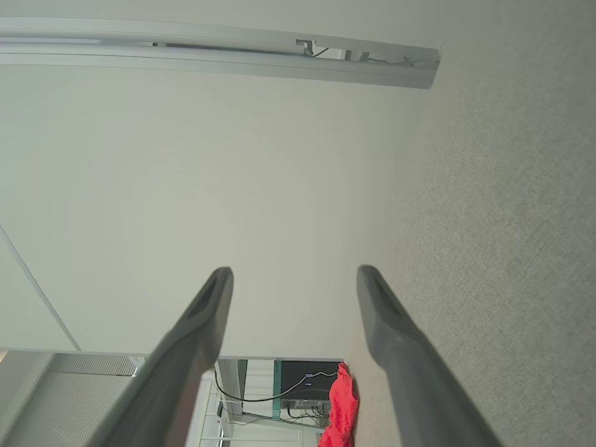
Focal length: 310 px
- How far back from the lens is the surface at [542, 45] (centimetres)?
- 16.7 cm
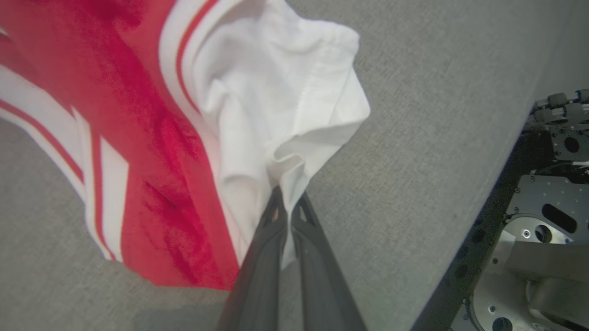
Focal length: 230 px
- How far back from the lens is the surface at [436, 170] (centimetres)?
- 12.7 cm
